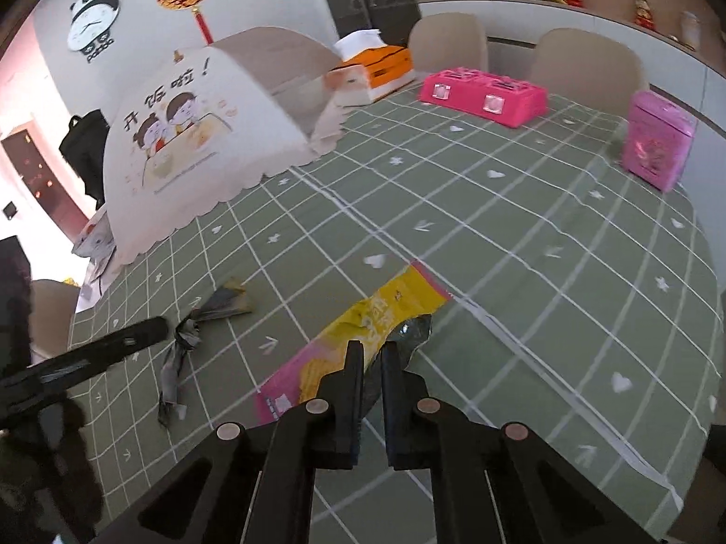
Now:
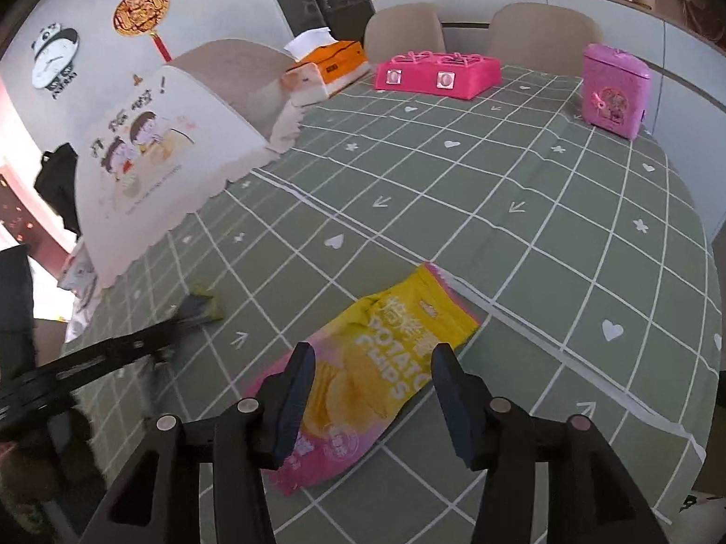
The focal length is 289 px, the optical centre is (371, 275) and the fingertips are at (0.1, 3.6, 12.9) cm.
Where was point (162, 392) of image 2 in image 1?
[181, 384]
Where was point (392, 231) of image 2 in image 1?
[432, 259]
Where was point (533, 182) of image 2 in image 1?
[569, 228]
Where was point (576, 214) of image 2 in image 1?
[605, 266]
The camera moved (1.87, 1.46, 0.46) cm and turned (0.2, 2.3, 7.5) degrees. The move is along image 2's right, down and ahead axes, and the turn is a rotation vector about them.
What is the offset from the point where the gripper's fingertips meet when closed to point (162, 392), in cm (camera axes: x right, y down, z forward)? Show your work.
Match in image 1: (181, 384)
Lens distortion: noticeable, but triangulation still works here
Without the rotation = (181, 384) rotated by (-0.2, -2.3, -7.5) degrees = (180, 413)
Shift in y = 413 - 392 = 21 px
Pixels from centre = 413 - 275 = 138 px
Depth = (focal length * move down - pixels from centre * move ahead) / shift = (289 * 1.46 - 138 * 0.46) / 21 = (421.94 - 63.48) / 21 = 358.46 / 21 = 17.1 cm
Right of the camera: about -16.7 cm
Down from the camera: about 9.4 cm
Offset = (right, down, depth) - fingertips = (-16.7, 9.4, 17.1) - (0.1, 3.6, 12.9) = (-16.8, 5.8, 4.2) cm
Between the fingers? no
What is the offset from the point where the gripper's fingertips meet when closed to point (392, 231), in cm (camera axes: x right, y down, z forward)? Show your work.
Match in image 1: (432, 259)
Lens distortion: small
Without the rotation = (432, 259) rotated by (-0.2, -2.3, -7.5) degrees = (417, 253)
Shift in x = 417 - 392 = 25 px
Pixels from centre = 417 - 371 = 46 px
Depth = (focal length * move right - pixels from centre * move ahead) / shift = (289 * 1.87 - 46 * 0.46) / 25 = (540.43 - 21.16) / 25 = 519.27 / 25 = 20.8 cm
Right of the camera = (x - centre x) * depth / focal length = (392 - 371) * 20.8 / 289 = 1.5 cm
Down from the camera = (y - centre y) * depth / focal length = (231 - 275) * 20.8 / 289 = -3.2 cm
Offset = (right, down, depth) - fingertips = (1.5, -3.2, 20.8) - (0.1, 3.6, 12.9) = (1.4, -6.8, 7.9) cm
Between the fingers? no
